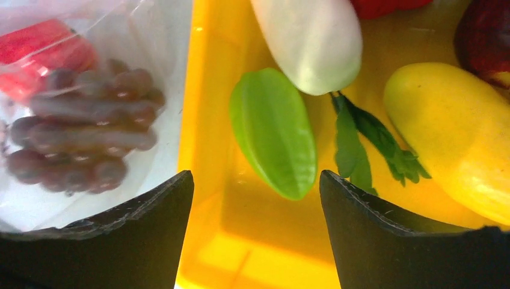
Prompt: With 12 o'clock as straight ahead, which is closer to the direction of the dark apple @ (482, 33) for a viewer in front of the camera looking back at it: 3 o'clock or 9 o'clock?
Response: 9 o'clock

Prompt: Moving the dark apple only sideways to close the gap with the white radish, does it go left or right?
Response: left

